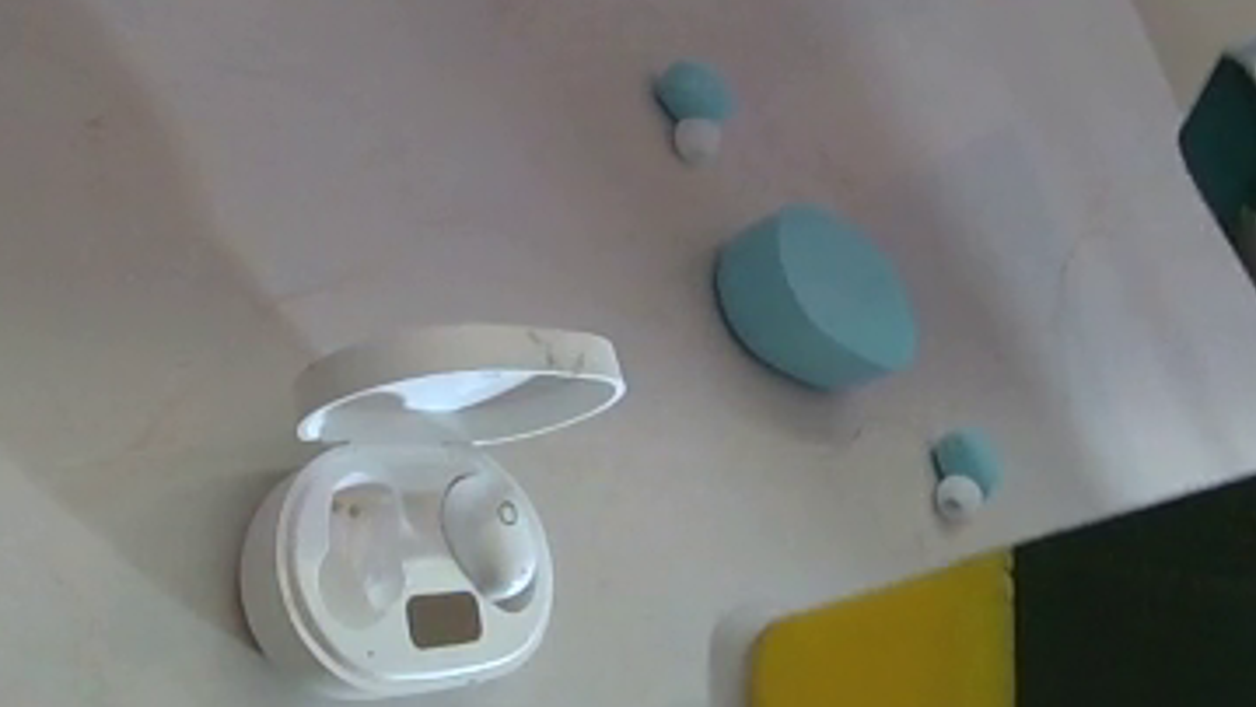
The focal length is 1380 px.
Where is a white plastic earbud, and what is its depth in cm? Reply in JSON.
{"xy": [481, 509], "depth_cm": 23.6}
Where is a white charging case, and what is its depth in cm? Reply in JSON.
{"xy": [404, 404], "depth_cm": 22.4}
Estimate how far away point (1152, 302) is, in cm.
60.2
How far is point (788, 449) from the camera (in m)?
0.35
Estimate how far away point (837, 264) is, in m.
0.36
